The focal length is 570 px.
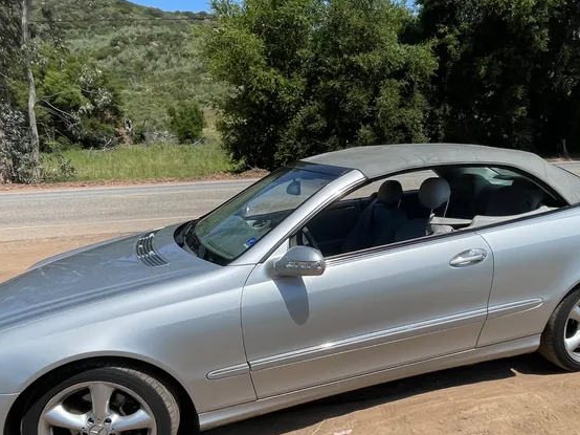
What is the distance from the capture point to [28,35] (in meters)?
19.8

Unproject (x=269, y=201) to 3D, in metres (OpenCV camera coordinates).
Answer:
(-0.13, -0.10, 3.62)

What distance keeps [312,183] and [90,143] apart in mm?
39110

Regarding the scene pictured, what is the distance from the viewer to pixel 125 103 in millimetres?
47598

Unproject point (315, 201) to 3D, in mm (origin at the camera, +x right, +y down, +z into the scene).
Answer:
(144, -87, 3173)

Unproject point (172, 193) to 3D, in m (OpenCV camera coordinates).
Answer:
(-3.08, -0.63, 14.97)

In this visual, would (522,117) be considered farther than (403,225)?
Yes

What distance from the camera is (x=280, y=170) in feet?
13.3

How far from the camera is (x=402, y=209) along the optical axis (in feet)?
12.7

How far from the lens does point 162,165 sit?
2225 centimetres

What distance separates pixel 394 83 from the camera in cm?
2038

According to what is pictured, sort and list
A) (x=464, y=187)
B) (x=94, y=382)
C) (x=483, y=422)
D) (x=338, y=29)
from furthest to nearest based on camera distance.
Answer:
(x=338, y=29), (x=464, y=187), (x=483, y=422), (x=94, y=382)

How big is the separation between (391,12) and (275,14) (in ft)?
13.4

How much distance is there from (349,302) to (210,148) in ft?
90.5

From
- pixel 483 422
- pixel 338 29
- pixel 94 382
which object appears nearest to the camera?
pixel 94 382

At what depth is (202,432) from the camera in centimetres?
325

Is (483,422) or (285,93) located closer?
(483,422)

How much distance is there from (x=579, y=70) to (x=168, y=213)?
19257 millimetres

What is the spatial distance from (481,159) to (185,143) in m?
40.0

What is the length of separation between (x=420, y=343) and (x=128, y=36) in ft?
228

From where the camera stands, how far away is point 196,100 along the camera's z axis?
49.6 m

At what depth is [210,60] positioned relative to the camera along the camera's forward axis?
20832 mm
